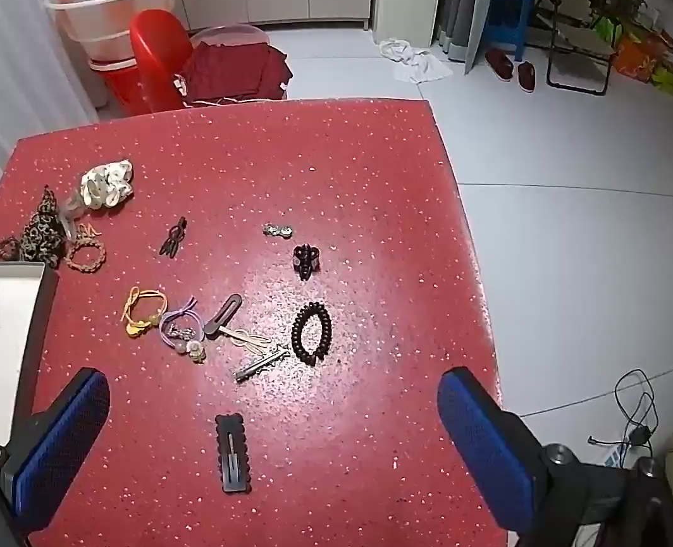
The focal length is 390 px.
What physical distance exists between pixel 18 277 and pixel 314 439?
0.45 metres

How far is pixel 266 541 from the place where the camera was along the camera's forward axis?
30.7 cm

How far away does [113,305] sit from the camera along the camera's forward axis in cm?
40.4

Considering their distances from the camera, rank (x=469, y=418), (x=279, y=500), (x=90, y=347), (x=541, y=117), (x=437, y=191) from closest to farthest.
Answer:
(x=469, y=418)
(x=279, y=500)
(x=90, y=347)
(x=437, y=191)
(x=541, y=117)

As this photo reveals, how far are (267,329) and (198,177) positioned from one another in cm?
23.9

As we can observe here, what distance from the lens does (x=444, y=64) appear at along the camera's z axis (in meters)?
1.54

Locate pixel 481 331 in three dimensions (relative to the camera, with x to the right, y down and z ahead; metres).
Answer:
(0.165, 0.065, 0.416)

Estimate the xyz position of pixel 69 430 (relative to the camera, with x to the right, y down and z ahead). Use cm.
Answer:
(-6.3, 4.0, 7.3)

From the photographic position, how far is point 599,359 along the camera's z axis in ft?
3.23

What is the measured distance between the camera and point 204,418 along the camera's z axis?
357mm

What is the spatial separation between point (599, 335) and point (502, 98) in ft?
3.42

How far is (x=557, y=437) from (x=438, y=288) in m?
0.81

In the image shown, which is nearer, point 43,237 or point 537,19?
point 43,237

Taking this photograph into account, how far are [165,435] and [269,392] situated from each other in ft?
0.39

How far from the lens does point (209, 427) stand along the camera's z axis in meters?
0.35

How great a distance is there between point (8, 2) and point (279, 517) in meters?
1.24

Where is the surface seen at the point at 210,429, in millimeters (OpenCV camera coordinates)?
(-122, 158, 354)

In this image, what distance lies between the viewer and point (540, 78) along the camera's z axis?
5.198 ft

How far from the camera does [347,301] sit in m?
0.42

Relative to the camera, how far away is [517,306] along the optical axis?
104.9 centimetres

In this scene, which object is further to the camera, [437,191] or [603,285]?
[603,285]

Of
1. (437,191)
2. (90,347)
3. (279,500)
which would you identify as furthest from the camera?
(437,191)

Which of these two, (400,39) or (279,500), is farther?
(400,39)
